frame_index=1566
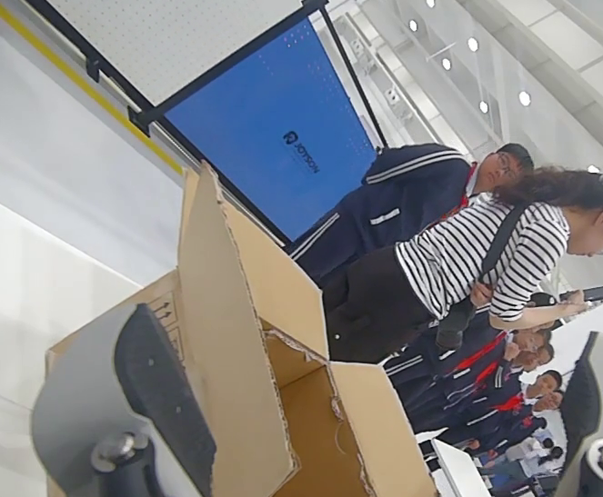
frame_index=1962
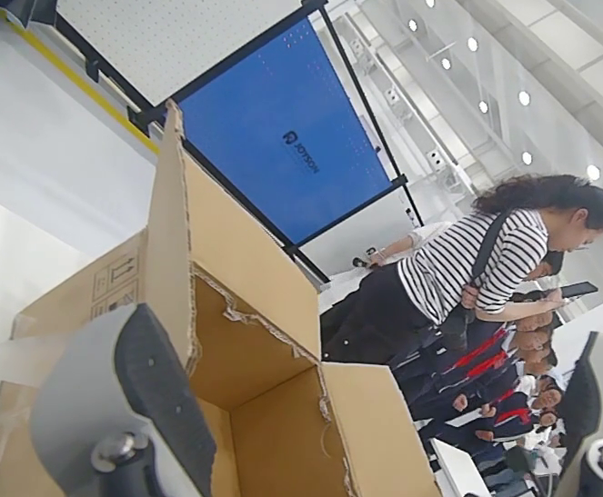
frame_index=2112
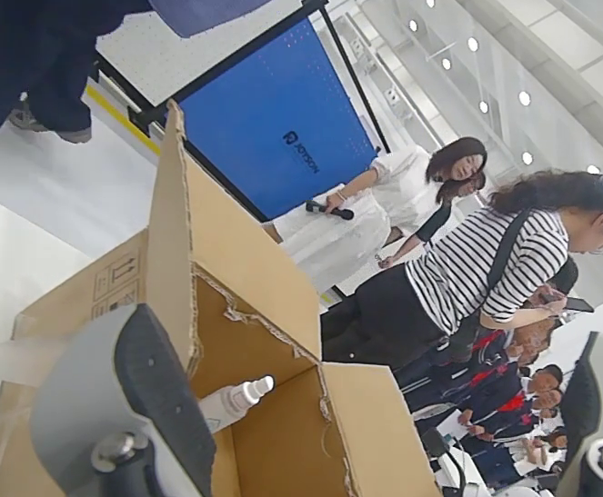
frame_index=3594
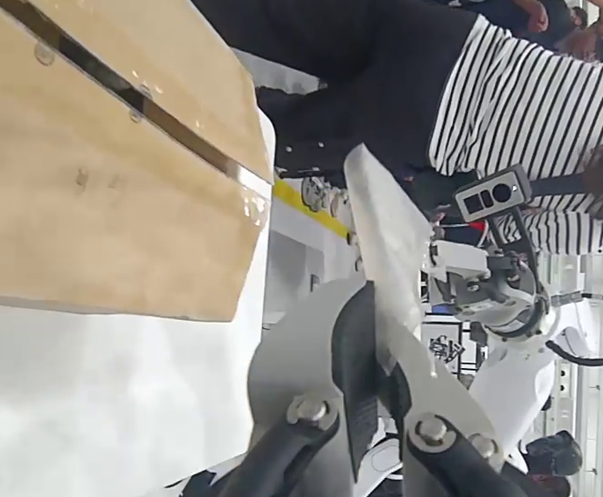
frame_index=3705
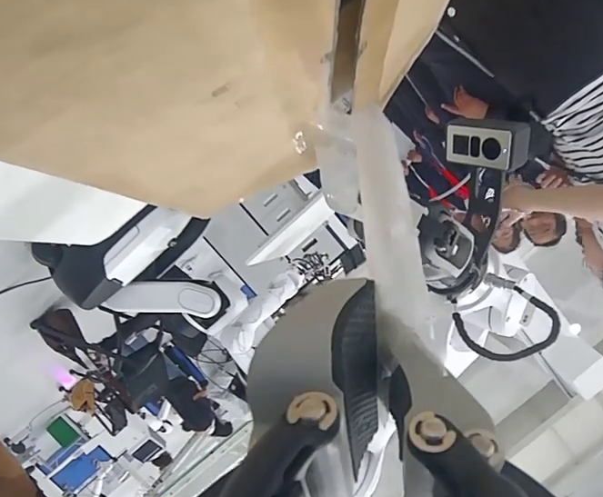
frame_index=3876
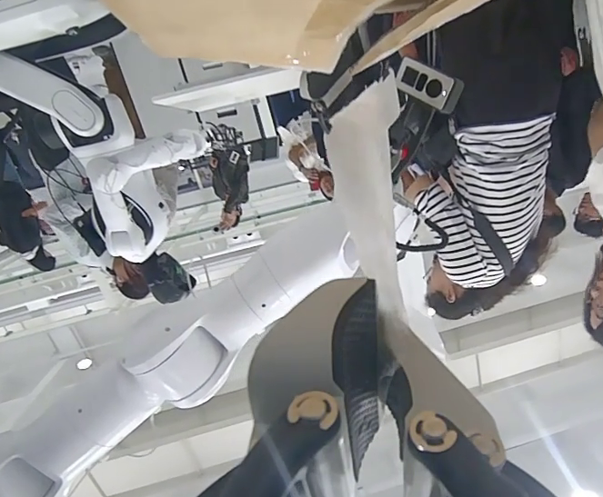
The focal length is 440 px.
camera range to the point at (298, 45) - 0.3 m.
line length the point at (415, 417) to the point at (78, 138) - 2.0 m.
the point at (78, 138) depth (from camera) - 1.9 m.
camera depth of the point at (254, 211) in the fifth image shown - 3.3 m.
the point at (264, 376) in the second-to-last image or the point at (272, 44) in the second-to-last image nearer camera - The point at (264, 376) in the second-to-last image.
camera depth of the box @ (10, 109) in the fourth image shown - 0.2 m.
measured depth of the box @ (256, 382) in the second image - 0.6 m.
